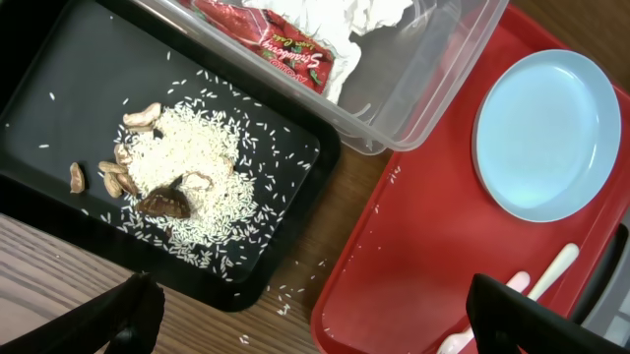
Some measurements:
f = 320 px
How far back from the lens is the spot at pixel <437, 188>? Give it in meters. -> About 0.346 m
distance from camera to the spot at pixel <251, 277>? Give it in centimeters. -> About 31.2 cm
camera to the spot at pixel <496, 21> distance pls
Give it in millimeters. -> About 231 mm
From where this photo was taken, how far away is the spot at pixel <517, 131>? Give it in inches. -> About 14.0 in
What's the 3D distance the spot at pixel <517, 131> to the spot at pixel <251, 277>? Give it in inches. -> About 13.0 in
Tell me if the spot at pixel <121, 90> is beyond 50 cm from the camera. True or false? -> False
